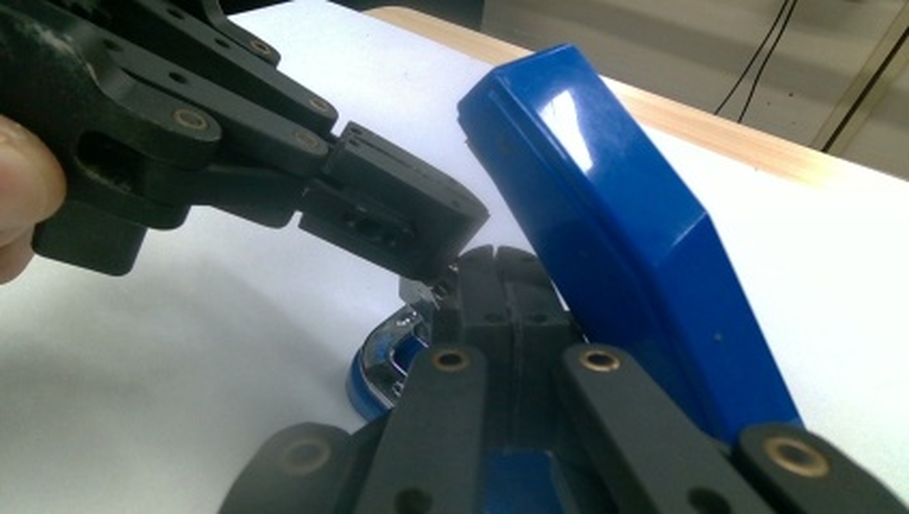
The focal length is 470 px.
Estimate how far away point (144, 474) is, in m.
0.121
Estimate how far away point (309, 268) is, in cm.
17.8
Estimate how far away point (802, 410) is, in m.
0.144
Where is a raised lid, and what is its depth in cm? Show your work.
Pixel: (616, 225)
Endpoints: (565, 296), (705, 210)
Size in pixels = √((705 − 565)² + (296 − 210)²) = 164 px
Real size ≈ 2.5 cm
Depth = focal length × real size / size in pixels = 470 × 2.5 / 164 = 7.2 cm
